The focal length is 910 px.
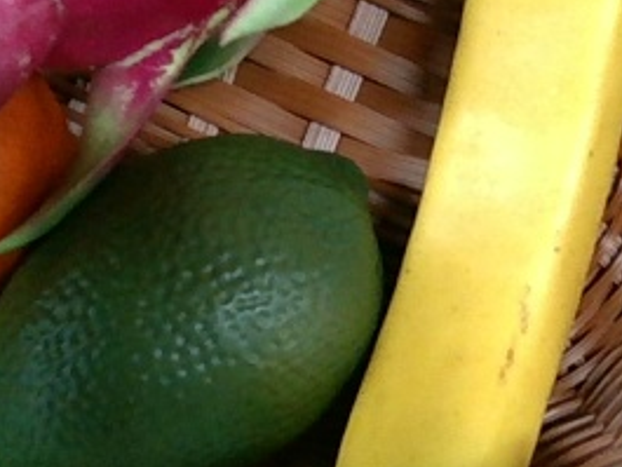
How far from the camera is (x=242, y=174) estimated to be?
0.173 metres

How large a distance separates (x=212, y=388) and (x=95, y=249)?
33mm

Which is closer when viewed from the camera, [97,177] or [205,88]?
[97,177]

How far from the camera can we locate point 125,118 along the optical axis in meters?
0.180

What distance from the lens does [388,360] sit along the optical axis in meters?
0.174

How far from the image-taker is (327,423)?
203 mm

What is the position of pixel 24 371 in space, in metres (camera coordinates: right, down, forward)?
(-0.049, 0.024, 0.167)

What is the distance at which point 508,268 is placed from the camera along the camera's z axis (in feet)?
0.569

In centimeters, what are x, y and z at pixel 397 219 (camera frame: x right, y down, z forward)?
(2.1, -0.4, 21.7)

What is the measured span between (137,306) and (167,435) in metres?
0.023

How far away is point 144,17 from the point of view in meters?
0.165

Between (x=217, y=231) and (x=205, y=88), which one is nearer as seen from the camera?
(x=217, y=231)

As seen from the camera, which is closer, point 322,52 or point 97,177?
point 97,177

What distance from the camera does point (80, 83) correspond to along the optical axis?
0.644ft

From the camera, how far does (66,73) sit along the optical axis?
0.192 metres

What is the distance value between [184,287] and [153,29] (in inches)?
1.88

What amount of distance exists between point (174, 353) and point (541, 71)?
0.286ft

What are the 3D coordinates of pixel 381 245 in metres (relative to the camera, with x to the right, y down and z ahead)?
(0.016, 0.003, 0.208)

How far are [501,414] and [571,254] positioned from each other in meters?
0.035

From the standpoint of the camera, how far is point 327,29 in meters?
0.225

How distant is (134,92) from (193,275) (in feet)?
0.131
